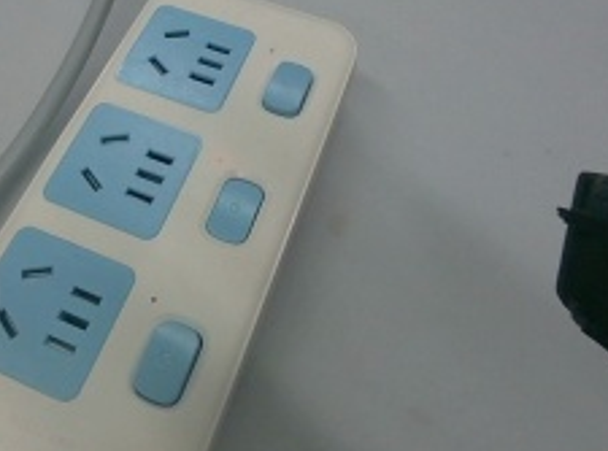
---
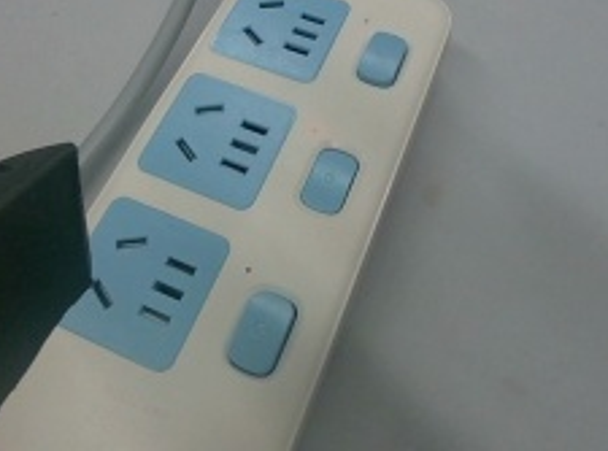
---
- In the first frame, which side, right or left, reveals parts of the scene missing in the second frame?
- Right.
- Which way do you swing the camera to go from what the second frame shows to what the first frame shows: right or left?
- Right.
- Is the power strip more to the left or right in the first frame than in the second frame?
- Left.
